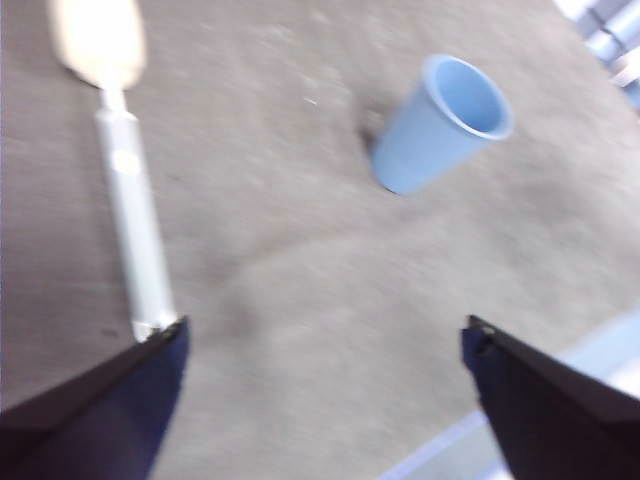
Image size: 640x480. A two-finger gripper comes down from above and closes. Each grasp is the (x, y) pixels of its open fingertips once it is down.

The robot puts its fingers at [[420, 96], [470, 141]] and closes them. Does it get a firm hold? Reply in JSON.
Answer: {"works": false, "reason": "too_narrow"}

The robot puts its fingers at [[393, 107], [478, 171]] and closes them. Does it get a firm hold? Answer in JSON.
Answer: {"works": true}

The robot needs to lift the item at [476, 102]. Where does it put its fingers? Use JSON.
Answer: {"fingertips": [[406, 80], [484, 157]]}

